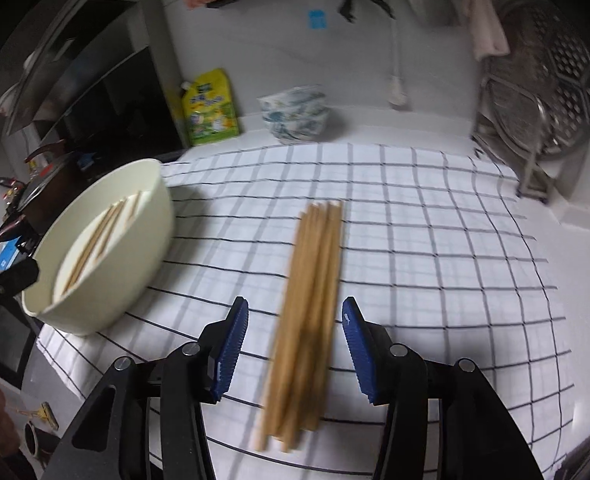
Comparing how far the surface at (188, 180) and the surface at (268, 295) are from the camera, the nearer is the surface at (268, 295).
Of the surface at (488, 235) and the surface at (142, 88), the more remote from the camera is the surface at (142, 88).
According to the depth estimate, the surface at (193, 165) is 41.0 centimetres from the camera.
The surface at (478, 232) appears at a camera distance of 21.5 centimetres.
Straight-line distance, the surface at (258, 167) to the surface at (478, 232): 31.9 centimetres.
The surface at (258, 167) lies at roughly 35.6 centimetres from the camera.
